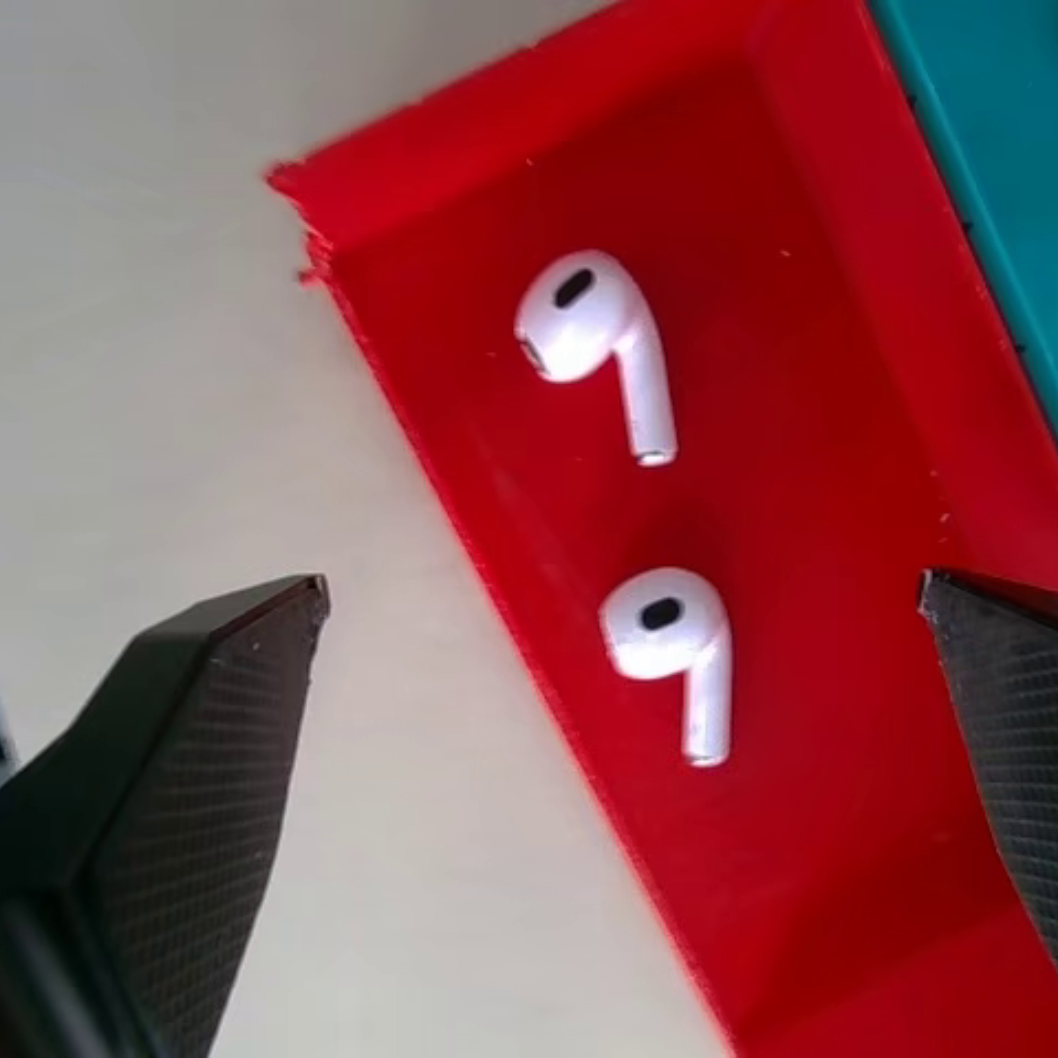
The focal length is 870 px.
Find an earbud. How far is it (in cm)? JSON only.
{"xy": [585, 314], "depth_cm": 13.7}
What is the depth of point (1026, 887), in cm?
8.0
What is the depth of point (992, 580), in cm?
8.8
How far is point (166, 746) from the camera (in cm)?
6.3
